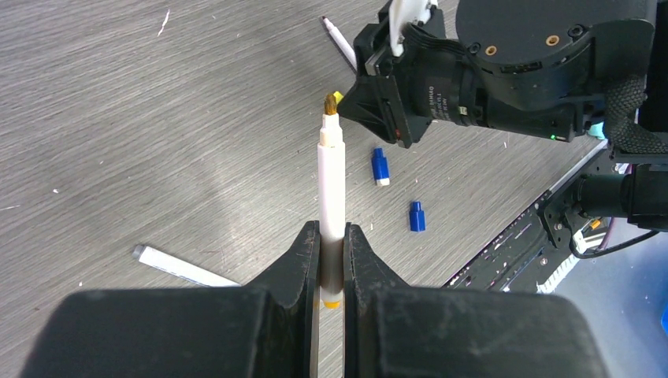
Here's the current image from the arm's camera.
<question>Could you estimate how much farther the spot at 602,265 is from the camera than the spot at 454,46 in cm?</question>
<answer>Approximately 32.5 centimeters.</answer>
<question>depth of the spot at 613,157
Report lengths in cm.</question>
<answer>Approximately 18.0 centimeters.</answer>
<question>What depth would a depth sensor at the camera report for the spot at 381,58 in cm?</question>
<answer>Approximately 21.8 centimeters.</answer>
